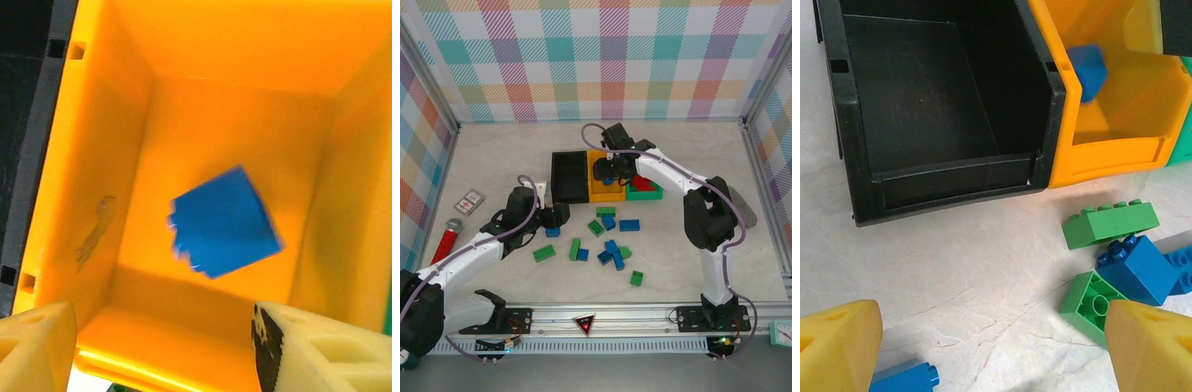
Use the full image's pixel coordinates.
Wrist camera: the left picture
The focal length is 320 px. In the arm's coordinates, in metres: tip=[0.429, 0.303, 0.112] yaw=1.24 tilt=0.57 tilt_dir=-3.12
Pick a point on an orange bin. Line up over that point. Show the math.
Orange bin: at (341, 205)
Going straight down, the gripper lands at: (196, 269)
Offset right in the picture ~ 0.061 m
Offset up in the picture ~ 0.032 m
Picture right, in the arm's axes = (cos(yaw), sin(yaw)) = (cos(1.24), sin(1.24)) = (0.325, 0.946)
Picture up, in the arm's axes = (-sin(yaw), cos(yaw)) = (-0.946, 0.325)
Move = offset right * picture right + offset up * picture up = 0.061 * (0.325, 0.946) + 0.032 * (-0.946, 0.325) = (-0.010, 0.068) m
Goal = tip + move = (0.429, 0.303) + (-0.010, 0.068) = (0.419, 0.371) m
Length of the move = sqrt((-0.010)**2 + 0.068**2) = 0.069 m
Lined up already (within 0.02 m)? 0.069 >= 0.02, so no
